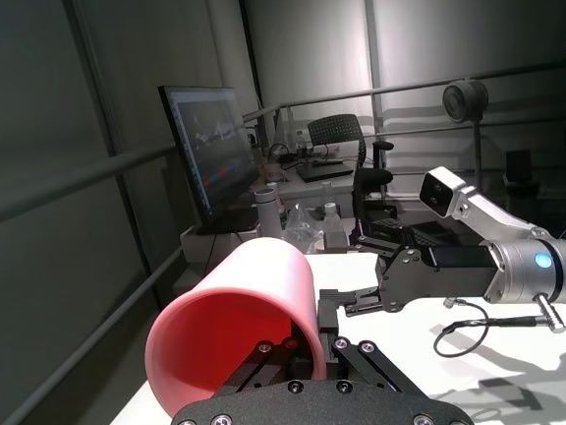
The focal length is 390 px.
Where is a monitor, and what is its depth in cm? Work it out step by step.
Pixel: (204, 117)
Edge pixels: (195, 87), (232, 201)
Size in pixels = sqrt((232 - 195)**2 + (201 - 87)**2) = 120 px
Real size ~ 36.3 cm
Depth = focal length * real size / size in pixels = 390 * 36.3 / 120 = 118.0 cm
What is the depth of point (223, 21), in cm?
272.7
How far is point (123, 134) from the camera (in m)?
1.387
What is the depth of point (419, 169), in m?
3.503
